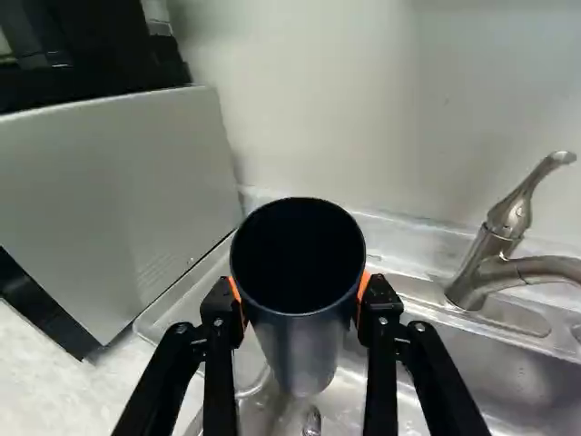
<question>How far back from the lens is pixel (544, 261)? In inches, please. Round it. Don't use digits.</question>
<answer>Nine inches.</answer>
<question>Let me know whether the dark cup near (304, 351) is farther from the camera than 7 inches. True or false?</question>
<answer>False.</answer>
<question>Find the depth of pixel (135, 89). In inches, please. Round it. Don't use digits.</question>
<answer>Twelve inches.</answer>
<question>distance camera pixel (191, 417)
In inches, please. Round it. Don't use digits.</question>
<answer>Ten inches.</answer>
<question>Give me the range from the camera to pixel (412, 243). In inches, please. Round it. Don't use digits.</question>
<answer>Seventeen inches.</answer>
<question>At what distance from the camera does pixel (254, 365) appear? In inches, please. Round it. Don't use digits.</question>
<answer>Twelve inches.</answer>
